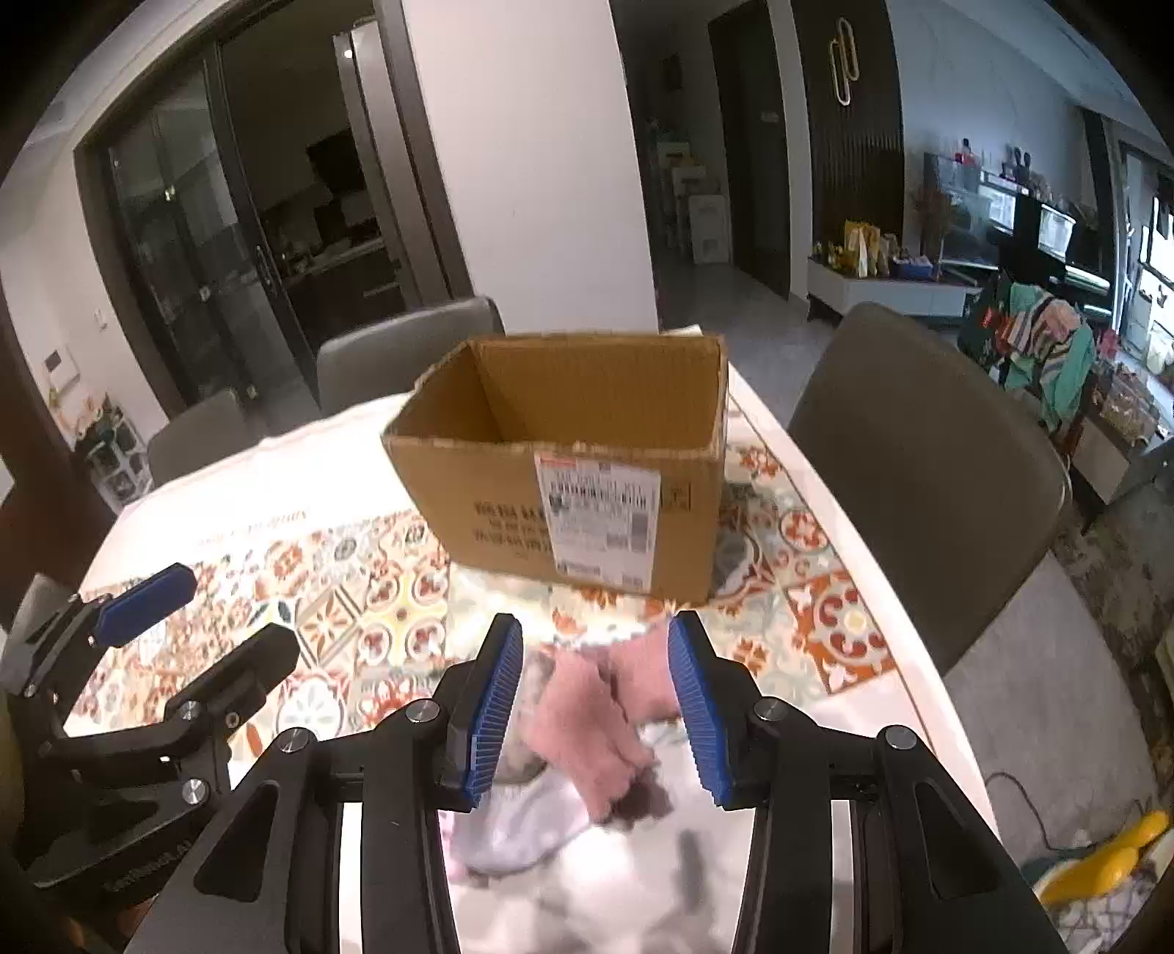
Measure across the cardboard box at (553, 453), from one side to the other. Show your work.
Real span ≈ 20.0 cm
Edges: (548, 580), (558, 334)
Span in pixels = √((558 - 548)² + (580 - 334)²) = 246 px
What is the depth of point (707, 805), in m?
0.225
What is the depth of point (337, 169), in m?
2.274
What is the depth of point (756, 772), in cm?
6.6
